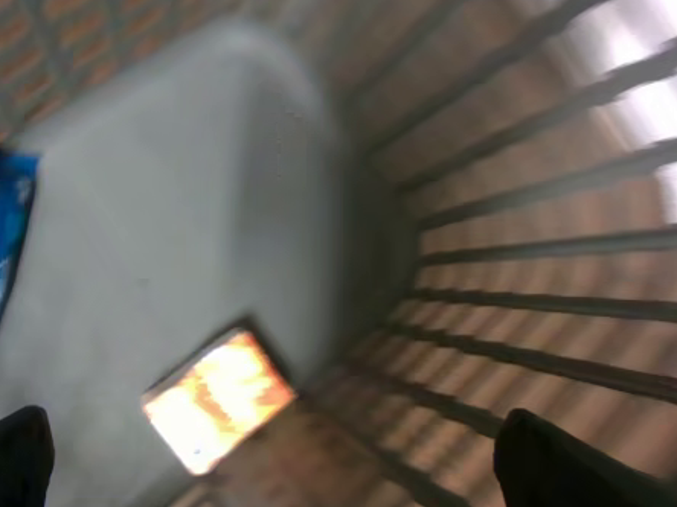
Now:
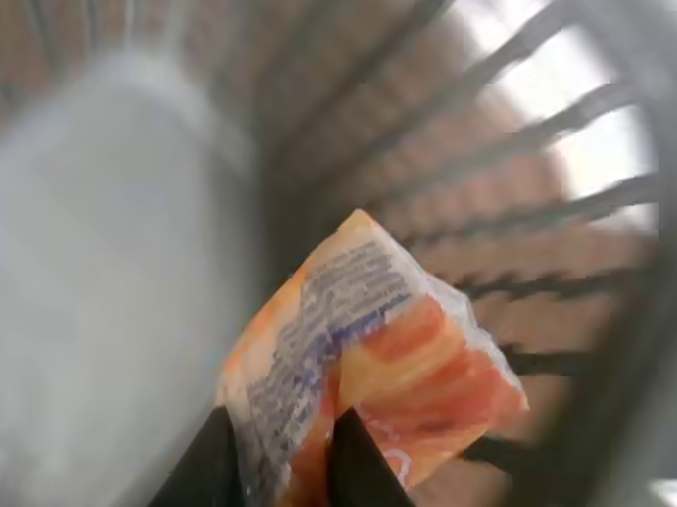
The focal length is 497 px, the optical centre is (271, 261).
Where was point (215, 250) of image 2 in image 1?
[294, 239]
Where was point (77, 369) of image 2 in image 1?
[144, 332]
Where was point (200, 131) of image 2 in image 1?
[296, 120]
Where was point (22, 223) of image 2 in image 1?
[114, 182]
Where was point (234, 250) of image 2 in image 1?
[311, 242]
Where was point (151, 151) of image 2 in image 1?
[247, 132]
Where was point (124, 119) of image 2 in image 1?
[225, 97]
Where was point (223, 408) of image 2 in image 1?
on the gripper
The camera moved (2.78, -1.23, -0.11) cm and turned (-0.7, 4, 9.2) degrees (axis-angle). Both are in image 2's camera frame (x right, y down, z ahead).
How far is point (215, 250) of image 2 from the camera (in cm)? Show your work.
Same point in image 1: (294, 239)
Lens distortion: small
With the camera's turn undone = (294, 239) rotated by (0.7, -4, -9.2) degrees = (255, 232)
Shift in x = 255 − 215 = 40 px
Pixels from centre = 255 − 271 = -16 px
Depth = (focal length × move right − pixels from centre × move ahead) / shift = (497 × 2.78 − (-16) × (-0.11)) / 40 = (1381.66 − 1.76) / 40 = 1379.9 / 40 = 34.5 cm
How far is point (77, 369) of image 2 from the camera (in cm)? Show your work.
Same point in image 1: (144, 332)
Lens distortion: small
With the camera's turn undone = (144, 332) rotated by (0.7, -4, -9.2) degrees = (120, 350)
Shift in x = 120 − 77 = 43 px
Pixels from centre = 120 − 271 = -151 px
Depth = (focal length × move right − pixels from centre × move ahead) / shift = (497 × 2.78 − (-151) × (-0.11)) / 43 = (1381.66 − 16.61) / 43 = 1365.05 / 43 = 31.7 cm
